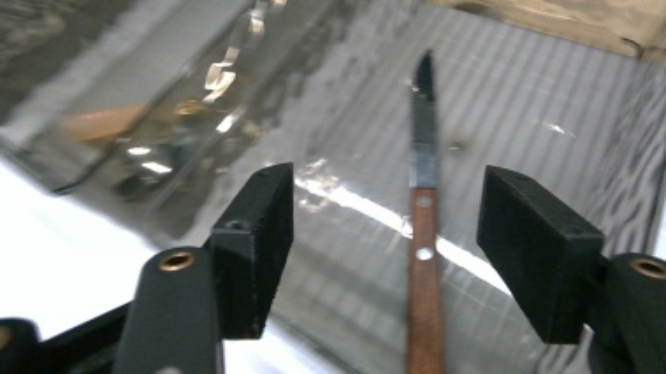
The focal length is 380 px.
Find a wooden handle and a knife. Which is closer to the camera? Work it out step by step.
Wooden handle: pixel (426, 299), depth ≈ 18.2 cm
Knife: pixel (426, 190), depth ≈ 21.1 cm
Depths: 18.2 < 21.1
Closer to the camera: wooden handle
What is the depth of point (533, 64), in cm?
24.7
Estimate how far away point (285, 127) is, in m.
0.20
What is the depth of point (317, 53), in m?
0.20
